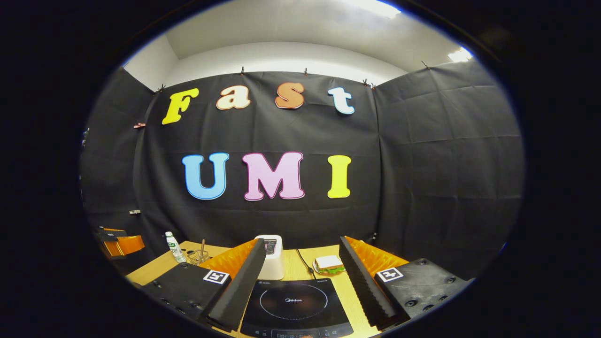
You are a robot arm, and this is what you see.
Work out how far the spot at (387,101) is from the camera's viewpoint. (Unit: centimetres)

The camera is 97.5 cm from the spot at (387,101).

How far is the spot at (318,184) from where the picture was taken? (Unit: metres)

It's roughly 0.965 m from the lens.

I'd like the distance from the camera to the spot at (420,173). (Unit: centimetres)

Depth: 73.3 cm.

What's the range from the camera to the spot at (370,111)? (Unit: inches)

Maybe 43.0 in.

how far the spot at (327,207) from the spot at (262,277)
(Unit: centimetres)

Roughly 64.4 cm.

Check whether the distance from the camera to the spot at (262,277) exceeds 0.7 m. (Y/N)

N.

